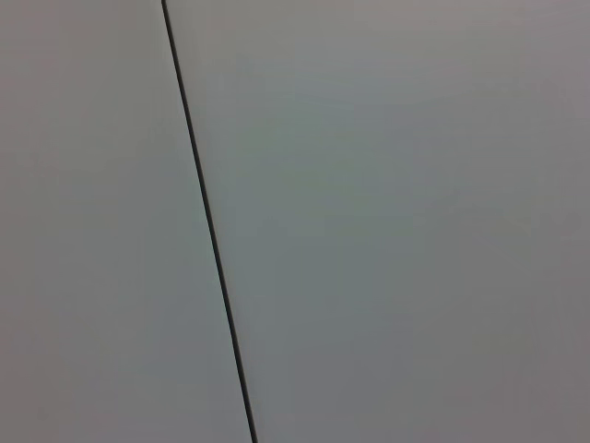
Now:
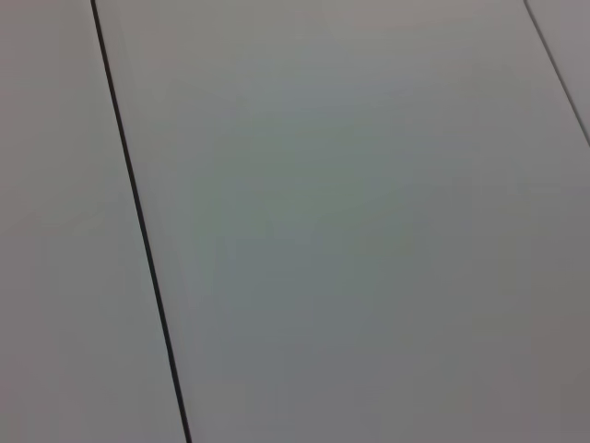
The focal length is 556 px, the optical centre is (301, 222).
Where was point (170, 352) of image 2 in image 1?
[234, 339]
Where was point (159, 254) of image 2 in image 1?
[224, 243]
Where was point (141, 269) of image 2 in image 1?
[207, 257]
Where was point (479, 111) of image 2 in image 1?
[546, 104]
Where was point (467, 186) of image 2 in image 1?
[533, 182]
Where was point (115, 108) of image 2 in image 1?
[183, 100]
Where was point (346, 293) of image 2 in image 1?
[407, 287]
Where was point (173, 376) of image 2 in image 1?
[237, 362]
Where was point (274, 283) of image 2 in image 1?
[335, 275]
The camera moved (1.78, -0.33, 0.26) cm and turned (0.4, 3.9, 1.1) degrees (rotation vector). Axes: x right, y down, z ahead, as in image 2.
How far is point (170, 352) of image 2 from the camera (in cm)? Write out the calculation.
In image 1: (234, 339)
Lens distortion: small
With the camera's turn undone = (234, 339) rotated by (-0.4, -3.9, -1.1) degrees = (197, 346)
Parallax in x = 197 - 170 = 27 px
Pixels from centre = 197 - 301 = -104 px
Depth = (focal length · move right - pixels from centre · move ahead) / parallax = (556 · 1.78 - (-104) · 0.26) / 27 = (989.68 - (-27.04)) / 27 = 1016.72 / 27 = 37.7 cm
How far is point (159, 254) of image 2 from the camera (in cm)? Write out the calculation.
In image 1: (224, 243)
Lens distortion: small
With the camera's turn undone = (224, 243) rotated by (-0.4, -3.9, -1.1) degrees = (185, 249)
Parallax in x = 185 - 159 = 26 px
Pixels from centre = 185 - 301 = -116 px
Depth = (focal length · move right - pixels from centre · move ahead) / parallax = (556 · 1.78 - (-116) · 0.26) / 26 = (989.68 - (-30.16)) / 26 = 1019.84 / 26 = 39.2 cm
